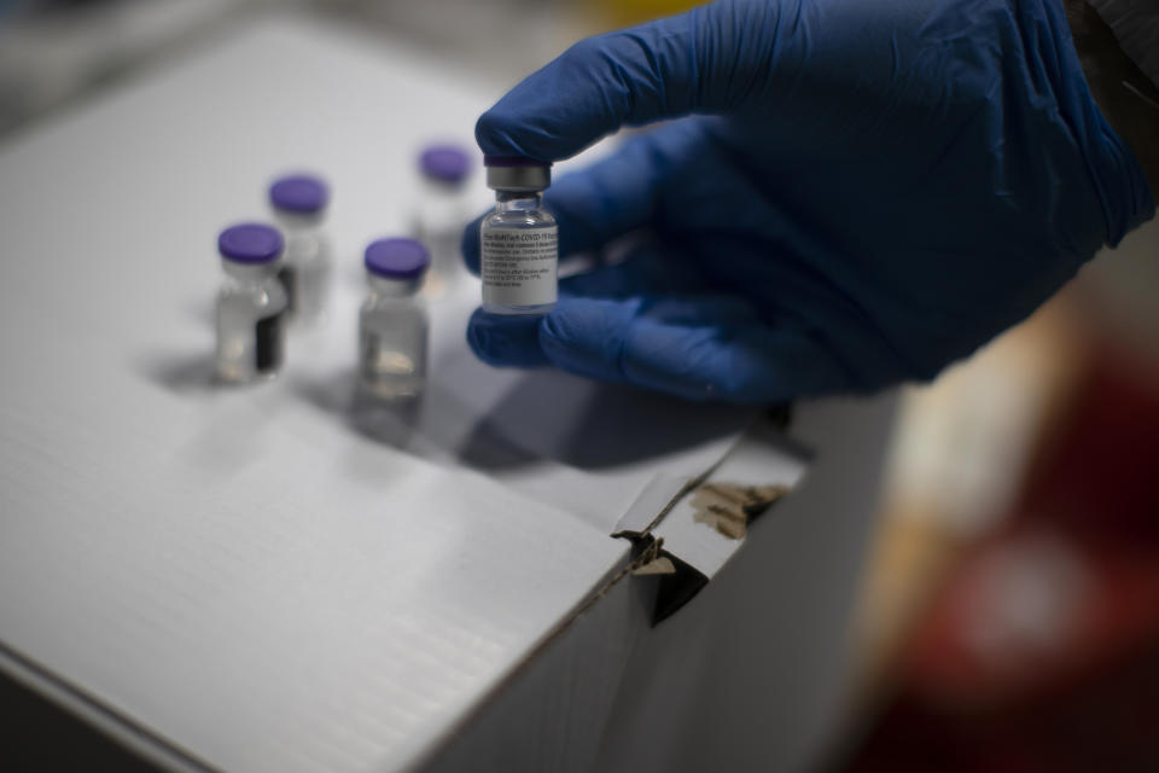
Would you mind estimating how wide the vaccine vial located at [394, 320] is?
approx. 16 mm
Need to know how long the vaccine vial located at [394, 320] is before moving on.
approx. 37 mm
